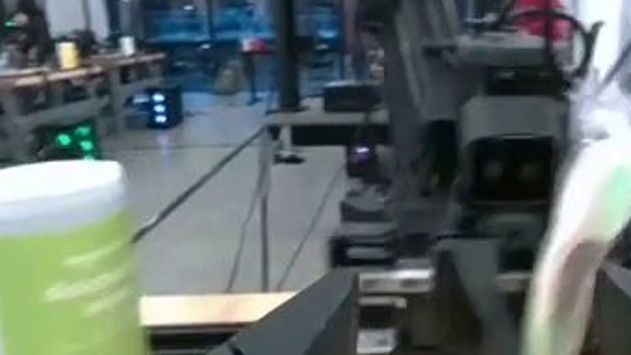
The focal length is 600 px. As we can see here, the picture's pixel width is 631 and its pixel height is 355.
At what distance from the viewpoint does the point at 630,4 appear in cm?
498.8

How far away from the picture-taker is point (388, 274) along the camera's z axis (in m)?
0.316

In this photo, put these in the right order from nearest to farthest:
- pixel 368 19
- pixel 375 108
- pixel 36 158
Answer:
pixel 368 19
pixel 375 108
pixel 36 158

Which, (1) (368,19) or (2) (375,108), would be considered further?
(2) (375,108)

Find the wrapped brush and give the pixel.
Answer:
[574, 244]

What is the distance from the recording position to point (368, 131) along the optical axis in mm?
1130

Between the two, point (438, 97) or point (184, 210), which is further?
point (184, 210)

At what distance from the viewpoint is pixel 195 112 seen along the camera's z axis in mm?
6044

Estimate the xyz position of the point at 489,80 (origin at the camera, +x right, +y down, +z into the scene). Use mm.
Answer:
(100, -56, 335)

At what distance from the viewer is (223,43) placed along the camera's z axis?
5.795 metres

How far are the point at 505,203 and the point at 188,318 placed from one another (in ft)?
1.519

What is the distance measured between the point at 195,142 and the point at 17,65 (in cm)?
146.6

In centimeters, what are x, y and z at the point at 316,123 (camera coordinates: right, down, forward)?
(0.6, -10.3, 117.2)

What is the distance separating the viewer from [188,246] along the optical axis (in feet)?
10.967

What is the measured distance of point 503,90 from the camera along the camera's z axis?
0.329 m

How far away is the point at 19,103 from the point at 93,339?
461.3cm

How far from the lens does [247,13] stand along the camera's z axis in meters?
5.745

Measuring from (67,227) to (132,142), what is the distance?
216.52 inches
